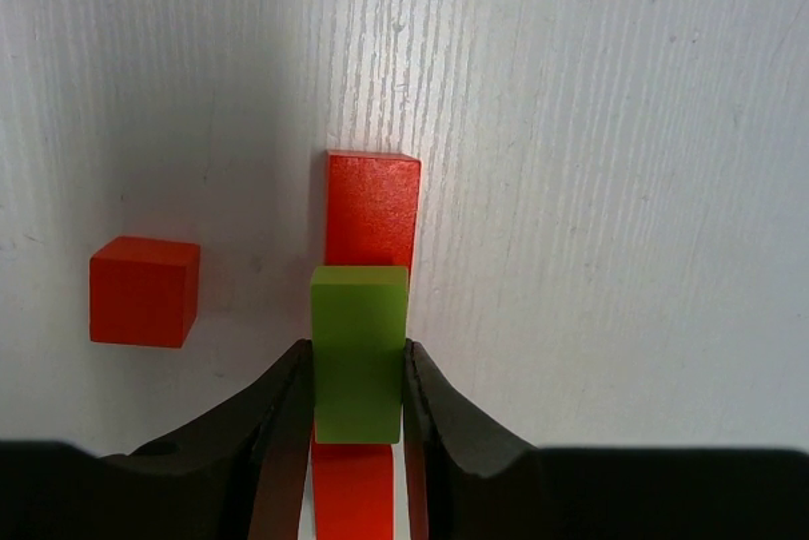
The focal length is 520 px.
If the image were flipped horizontally, which would be further left, the red bar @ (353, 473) or the red block @ (143, 280)? Return JSON.
Answer: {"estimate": "the red bar"}
If you scatter-plot the objects' pixel coordinates on matplotlib's default y-up axes without inverting them, which of the red bar or the green block @ (359, 302) is plotted higher? Return JSON.
Answer: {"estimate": "the red bar"}
If every pixel's x is replaced by image width minus x, does the red bar then sit to the left or right of the red block @ (143, 280)? Return JSON.
Answer: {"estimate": "left"}
If your eyes travel down the frame, which of the red bar or the green block @ (359, 302) is the final one they meet? Return JSON.
Answer: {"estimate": "the red bar"}
